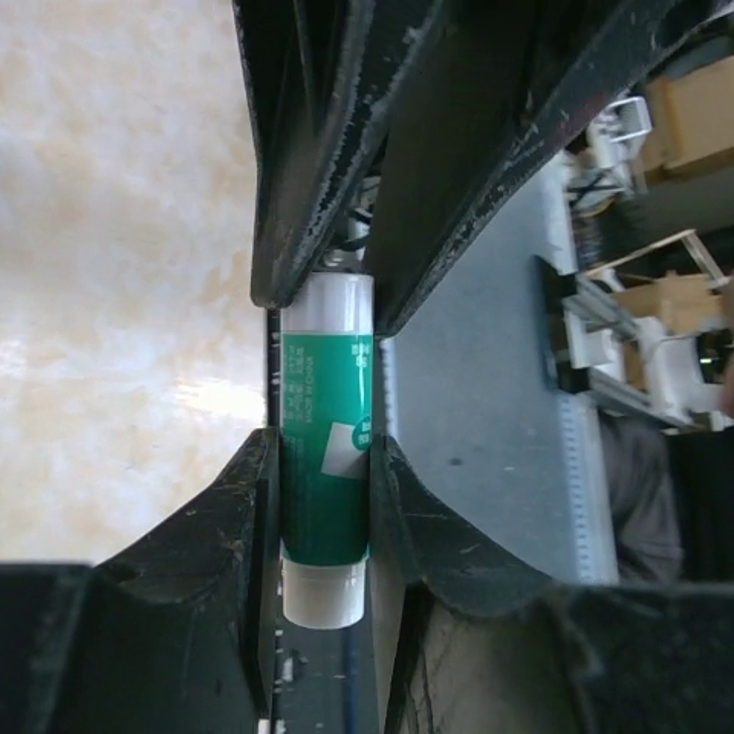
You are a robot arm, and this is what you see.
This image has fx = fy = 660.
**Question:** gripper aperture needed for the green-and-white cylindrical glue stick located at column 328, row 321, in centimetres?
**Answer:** 1.7 centimetres

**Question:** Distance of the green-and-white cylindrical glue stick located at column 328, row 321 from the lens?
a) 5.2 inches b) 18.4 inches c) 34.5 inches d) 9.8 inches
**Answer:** a)

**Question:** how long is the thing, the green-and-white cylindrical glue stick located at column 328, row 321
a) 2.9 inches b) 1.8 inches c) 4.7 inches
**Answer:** a)

